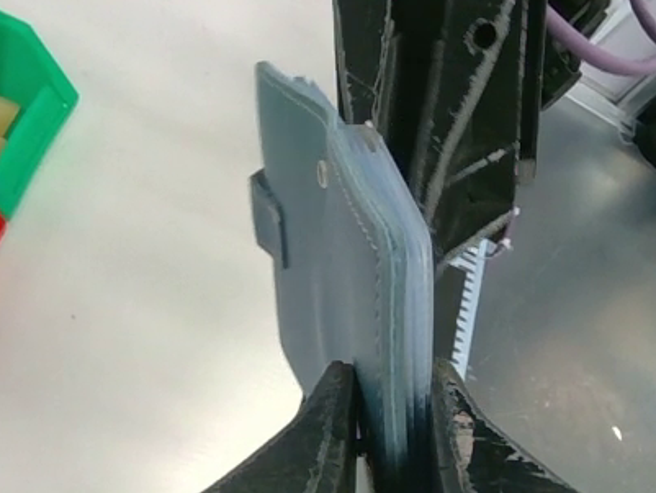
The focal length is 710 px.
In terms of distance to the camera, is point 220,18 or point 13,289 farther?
point 220,18

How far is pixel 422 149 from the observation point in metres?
0.200

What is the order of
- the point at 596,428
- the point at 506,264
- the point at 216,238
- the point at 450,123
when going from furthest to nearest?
the point at 506,264 → the point at 596,428 → the point at 216,238 → the point at 450,123

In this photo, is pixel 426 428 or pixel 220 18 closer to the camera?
pixel 426 428

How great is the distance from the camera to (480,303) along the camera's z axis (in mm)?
647

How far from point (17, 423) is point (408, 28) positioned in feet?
1.205

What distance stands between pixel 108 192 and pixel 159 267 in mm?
71

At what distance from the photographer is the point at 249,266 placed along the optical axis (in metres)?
0.575

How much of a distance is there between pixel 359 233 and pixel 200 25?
0.598 m

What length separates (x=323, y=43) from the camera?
2.401 ft

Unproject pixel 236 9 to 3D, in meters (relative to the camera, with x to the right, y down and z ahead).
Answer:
(-0.086, -0.228, 0.705)

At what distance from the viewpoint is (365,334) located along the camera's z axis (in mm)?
128

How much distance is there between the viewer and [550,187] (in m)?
0.766

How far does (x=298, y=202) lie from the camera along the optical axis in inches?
7.30

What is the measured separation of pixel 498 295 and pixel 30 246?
0.398 meters

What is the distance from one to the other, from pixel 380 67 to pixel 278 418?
363 millimetres

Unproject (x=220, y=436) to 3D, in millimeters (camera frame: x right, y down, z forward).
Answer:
(-75, 134, 501)

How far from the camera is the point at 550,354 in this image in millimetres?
651

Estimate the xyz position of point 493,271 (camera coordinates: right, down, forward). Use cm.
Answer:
(16.0, 2.4, 67.3)

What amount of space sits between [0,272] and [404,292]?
0.446m

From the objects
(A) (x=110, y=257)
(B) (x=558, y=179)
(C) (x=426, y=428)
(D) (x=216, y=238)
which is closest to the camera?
(C) (x=426, y=428)

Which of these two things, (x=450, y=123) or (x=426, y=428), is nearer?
(x=426, y=428)

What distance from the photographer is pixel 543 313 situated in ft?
2.205
